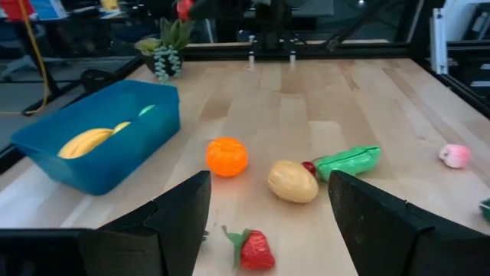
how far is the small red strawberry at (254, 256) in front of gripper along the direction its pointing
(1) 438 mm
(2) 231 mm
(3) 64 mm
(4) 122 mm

(3)

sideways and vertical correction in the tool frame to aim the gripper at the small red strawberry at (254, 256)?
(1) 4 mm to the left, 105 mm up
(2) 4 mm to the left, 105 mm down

(2)

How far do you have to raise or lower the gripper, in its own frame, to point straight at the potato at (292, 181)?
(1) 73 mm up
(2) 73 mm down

(2)

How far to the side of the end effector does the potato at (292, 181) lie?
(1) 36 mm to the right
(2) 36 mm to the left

(1)

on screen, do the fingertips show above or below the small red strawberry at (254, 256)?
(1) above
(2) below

(1)

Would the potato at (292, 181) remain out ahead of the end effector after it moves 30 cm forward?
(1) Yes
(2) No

(2)

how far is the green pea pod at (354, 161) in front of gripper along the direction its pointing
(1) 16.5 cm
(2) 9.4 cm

(1)

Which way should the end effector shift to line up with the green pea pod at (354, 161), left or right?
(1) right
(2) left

(1)

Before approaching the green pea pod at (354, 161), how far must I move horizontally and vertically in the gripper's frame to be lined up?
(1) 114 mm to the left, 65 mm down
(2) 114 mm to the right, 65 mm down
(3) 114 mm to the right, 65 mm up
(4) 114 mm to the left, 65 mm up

(2)

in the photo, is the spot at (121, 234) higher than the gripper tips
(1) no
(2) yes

(1)

